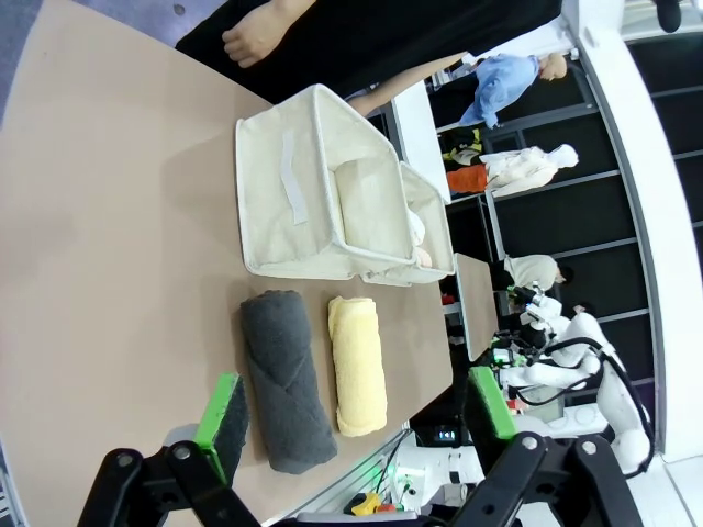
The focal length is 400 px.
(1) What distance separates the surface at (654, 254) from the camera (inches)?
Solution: 130.8
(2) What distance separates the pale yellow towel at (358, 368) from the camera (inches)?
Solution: 22.9
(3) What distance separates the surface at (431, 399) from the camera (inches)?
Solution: 38.7
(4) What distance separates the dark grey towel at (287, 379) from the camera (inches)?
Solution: 16.5
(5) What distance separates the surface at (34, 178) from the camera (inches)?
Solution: 10.0
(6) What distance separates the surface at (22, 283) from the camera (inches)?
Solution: 9.3
